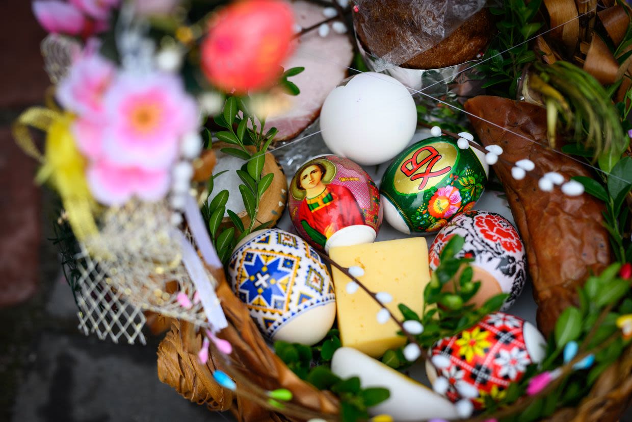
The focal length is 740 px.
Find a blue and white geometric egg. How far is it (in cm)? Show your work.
Pixel: (284, 287)
Opposite edges: (247, 236), (321, 338)
Apparent span = √((321 − 247)² + (338 − 236)²) = 126 px
Real span ≈ 6.2 cm
Distance from the camera = focal length × real span / apparent span = 740 × 6.2 / 126 = 36.4 cm
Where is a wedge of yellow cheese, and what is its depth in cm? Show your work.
Pixel: (379, 276)
Opposite edges: (354, 347), (403, 239)
Apparent span = √((403 − 354)² + (347 − 239)²) = 119 px
Real span ≈ 6.0 cm
Distance from the camera = focal length × real span / apparent span = 740 × 6.0 / 119 = 37.3 cm
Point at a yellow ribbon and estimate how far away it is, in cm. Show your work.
Pixel: (59, 164)
Opposite edges: (33, 107), (92, 233)
Apparent span = √((92 − 33)² + (233 − 107)²) = 139 px
Real span ≈ 5.2 cm
Distance from the camera = focal length × real span / apparent span = 740 × 5.2 / 139 = 27.7 cm
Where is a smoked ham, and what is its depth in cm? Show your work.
Pixel: (540, 211)
Opposite edges: (500, 97), (576, 304)
Apparent span = √((576 − 500)² + (304 − 97)²) = 221 px
Real span ≈ 11.0 cm
Distance from the camera = focal length × real span / apparent span = 740 × 11.0 / 221 = 36.8 cm
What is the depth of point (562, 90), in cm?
33.4
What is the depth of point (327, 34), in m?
0.452
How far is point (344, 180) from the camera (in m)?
0.384
